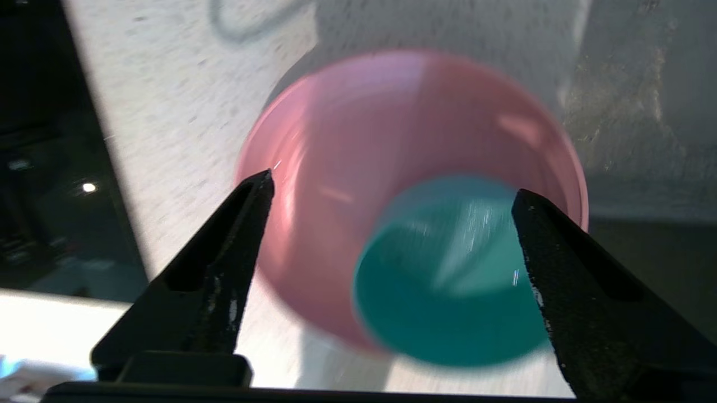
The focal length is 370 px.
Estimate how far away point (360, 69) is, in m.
0.174
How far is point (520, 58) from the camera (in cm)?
17.9
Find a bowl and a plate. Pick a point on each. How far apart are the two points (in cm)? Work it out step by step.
Bowl: at (448, 280), depth: about 22.9 cm
Plate: at (336, 168), depth: about 21.4 cm
Offset across the image: about 9.7 cm
Depth offset = 22.9 - 21.4 = 1.5 cm
Total distance = sqrt(offset across the image^2 + depth offset^2) = sqrt(9.7^2 + 1.5^2) = 9.8 cm
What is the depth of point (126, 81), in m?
0.209
